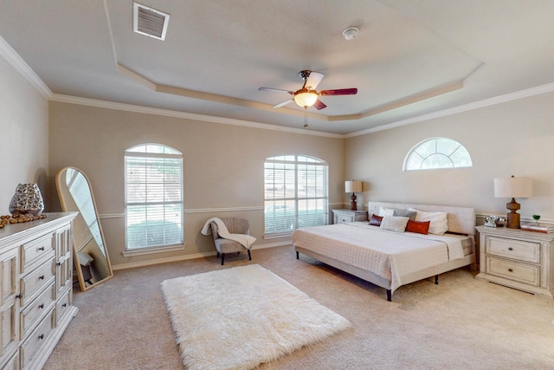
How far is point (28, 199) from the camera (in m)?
2.29
